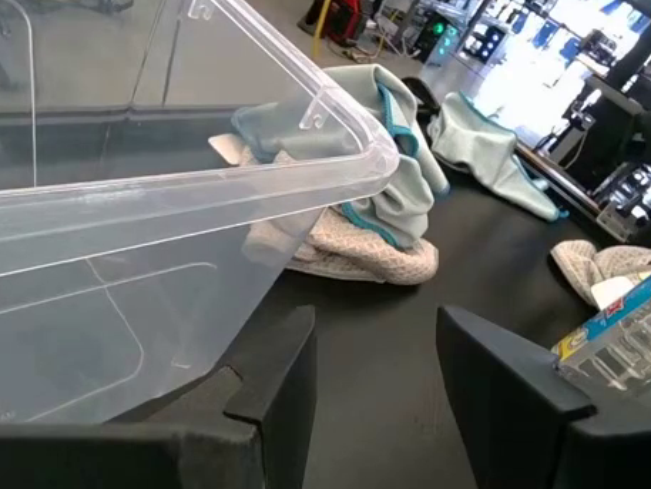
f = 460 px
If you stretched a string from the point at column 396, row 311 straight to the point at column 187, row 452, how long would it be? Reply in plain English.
About 12.7 inches apart.
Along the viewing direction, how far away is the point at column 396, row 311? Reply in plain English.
Its depth is about 13.8 inches.
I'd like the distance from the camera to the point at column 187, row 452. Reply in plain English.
Depth: 1.4 inches.
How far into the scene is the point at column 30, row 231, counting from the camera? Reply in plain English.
Around 3.3 inches.
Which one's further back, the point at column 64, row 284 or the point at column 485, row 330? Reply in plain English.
It would be the point at column 64, row 284.
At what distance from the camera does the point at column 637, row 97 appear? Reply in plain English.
Looks like 39.7 inches.
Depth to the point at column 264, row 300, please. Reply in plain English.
Approximately 11.7 inches.
